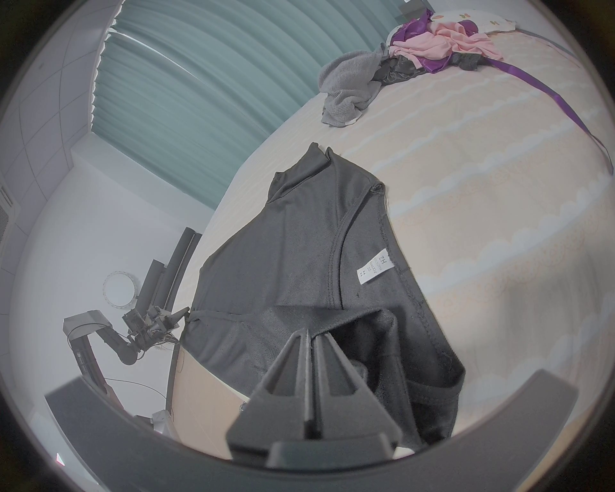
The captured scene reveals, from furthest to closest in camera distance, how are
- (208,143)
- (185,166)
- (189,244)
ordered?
(189,244), (185,166), (208,143)

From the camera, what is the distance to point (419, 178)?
14.0 centimetres

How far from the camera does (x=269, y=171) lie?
52.3cm

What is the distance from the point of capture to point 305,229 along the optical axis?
0.731ft

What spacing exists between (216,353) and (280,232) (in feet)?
0.795

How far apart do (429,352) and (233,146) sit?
6.973ft

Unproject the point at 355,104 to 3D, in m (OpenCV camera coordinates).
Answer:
(0.107, -0.311, 0.288)

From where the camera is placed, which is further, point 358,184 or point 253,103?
point 253,103

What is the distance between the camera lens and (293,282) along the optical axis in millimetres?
190

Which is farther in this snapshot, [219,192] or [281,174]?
[219,192]

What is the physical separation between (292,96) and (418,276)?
1706mm

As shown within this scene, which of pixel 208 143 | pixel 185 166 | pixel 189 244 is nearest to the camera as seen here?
pixel 208 143

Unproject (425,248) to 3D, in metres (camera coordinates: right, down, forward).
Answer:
(0.093, 0.002, 0.113)

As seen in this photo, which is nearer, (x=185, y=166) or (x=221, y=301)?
(x=221, y=301)

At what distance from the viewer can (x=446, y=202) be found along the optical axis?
0.113 metres

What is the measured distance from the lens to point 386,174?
0.173m

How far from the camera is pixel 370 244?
0.149m

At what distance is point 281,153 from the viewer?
54.1 cm

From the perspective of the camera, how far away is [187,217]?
2.138 m

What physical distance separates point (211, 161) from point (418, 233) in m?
2.339

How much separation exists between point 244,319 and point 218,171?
2.249 metres

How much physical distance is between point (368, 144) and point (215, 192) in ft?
8.355

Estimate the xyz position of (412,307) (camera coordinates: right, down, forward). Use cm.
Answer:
(7.4, 4.3, 10.0)
